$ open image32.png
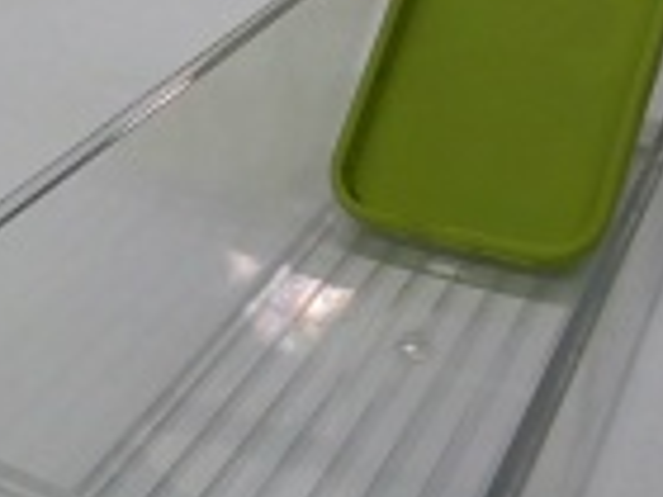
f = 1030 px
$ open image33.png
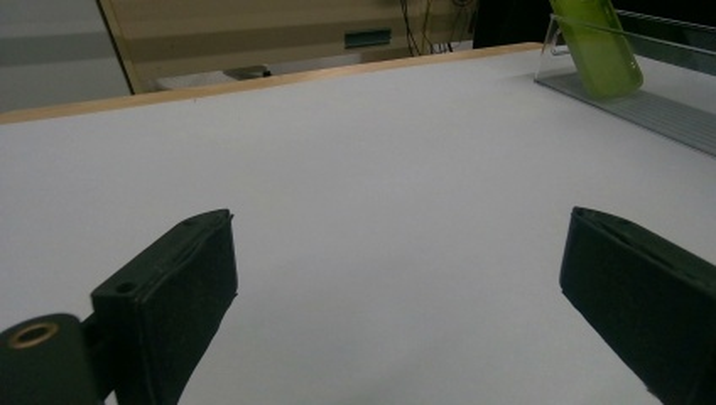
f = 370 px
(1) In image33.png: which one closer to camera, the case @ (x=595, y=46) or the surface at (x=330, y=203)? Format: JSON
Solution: {"estimate": "surface at (x=330, y=203)"}
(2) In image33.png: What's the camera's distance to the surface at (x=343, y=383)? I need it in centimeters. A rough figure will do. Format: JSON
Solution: {"estimate_cm": 15}
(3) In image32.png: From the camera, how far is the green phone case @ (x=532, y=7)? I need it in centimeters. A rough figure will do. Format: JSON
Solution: {"estimate_cm": 30}
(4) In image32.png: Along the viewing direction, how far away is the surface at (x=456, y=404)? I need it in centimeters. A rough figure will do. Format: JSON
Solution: {"estimate_cm": 24}
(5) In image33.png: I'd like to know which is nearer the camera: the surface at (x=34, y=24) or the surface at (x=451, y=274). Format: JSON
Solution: {"estimate": "surface at (x=451, y=274)"}
